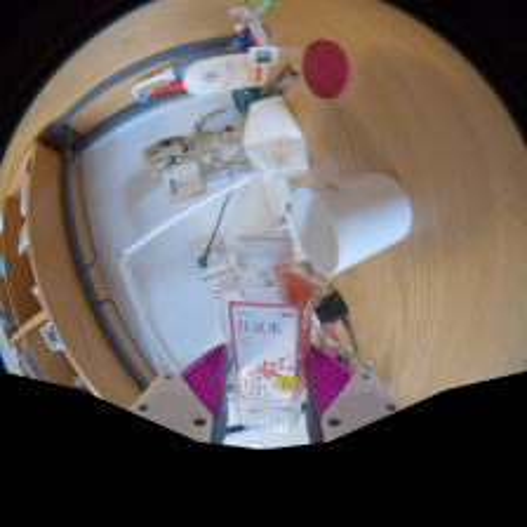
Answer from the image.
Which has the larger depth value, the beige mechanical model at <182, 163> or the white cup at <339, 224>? The beige mechanical model.
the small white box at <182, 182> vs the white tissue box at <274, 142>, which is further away The small white box.
